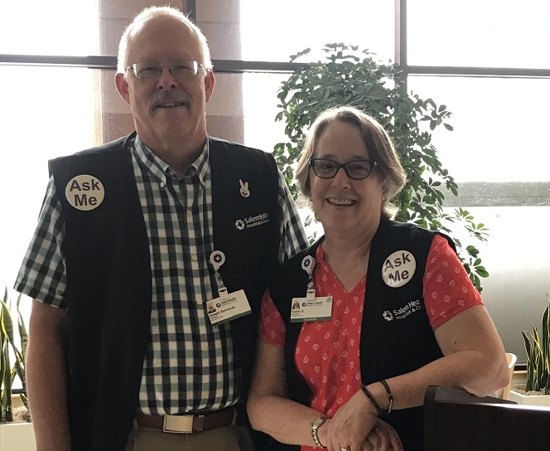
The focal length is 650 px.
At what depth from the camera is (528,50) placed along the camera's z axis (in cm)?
533

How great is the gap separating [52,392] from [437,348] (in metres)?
1.12

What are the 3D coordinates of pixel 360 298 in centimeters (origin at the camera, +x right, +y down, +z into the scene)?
(24, 20, 180)

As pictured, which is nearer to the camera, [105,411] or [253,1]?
[105,411]

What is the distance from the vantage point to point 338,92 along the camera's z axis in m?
3.70

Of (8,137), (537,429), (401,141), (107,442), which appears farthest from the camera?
(8,137)

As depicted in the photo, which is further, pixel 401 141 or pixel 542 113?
pixel 542 113

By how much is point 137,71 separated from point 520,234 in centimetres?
413

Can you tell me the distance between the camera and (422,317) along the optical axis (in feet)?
5.65

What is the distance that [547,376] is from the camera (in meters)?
4.53

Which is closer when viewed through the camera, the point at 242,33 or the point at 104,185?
the point at 104,185

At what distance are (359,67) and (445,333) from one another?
239cm

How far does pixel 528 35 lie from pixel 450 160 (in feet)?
4.10

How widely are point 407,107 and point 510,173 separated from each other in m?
2.01

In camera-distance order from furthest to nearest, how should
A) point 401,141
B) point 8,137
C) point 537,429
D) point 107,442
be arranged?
1. point 8,137
2. point 401,141
3. point 107,442
4. point 537,429

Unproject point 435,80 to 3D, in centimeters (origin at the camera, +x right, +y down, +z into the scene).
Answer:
(127, -115, 516)

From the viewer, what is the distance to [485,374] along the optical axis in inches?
63.4

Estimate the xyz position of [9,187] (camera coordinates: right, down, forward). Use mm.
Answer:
(-1899, -270, 4656)

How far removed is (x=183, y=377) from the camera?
6.11 feet

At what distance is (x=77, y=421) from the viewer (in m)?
1.94

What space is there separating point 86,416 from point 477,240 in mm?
3958

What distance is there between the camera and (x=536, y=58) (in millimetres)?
5336

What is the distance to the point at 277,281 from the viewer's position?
6.53 feet
